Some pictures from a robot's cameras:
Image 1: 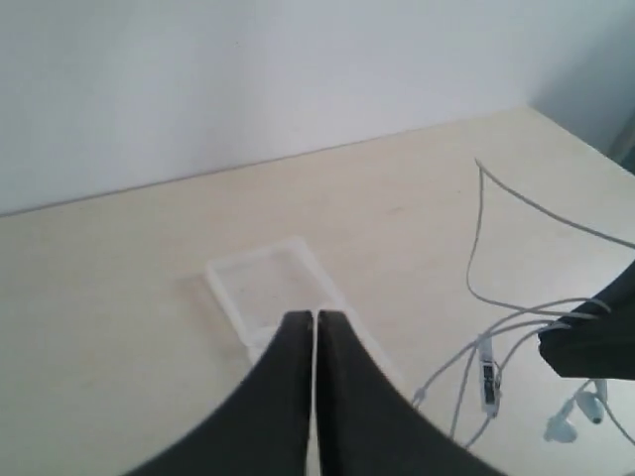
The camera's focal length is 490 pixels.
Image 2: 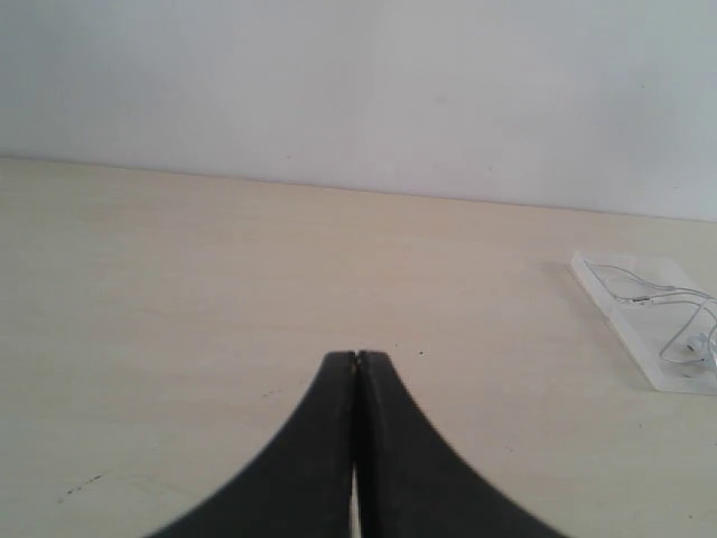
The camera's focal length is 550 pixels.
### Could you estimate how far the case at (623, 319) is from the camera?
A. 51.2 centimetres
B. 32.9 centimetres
A. 51.2 centimetres

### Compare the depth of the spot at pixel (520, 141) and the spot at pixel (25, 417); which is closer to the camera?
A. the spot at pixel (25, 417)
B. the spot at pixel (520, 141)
A. the spot at pixel (25, 417)

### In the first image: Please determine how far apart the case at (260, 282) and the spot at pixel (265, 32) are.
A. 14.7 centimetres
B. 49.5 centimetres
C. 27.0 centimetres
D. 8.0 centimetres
C. 27.0 centimetres

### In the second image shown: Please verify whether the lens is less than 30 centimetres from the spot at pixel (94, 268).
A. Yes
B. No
B. No

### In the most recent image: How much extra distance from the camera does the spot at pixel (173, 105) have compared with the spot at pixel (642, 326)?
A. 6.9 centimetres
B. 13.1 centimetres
B. 13.1 centimetres

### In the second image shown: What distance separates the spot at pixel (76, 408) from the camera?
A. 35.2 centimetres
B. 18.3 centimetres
A. 35.2 centimetres

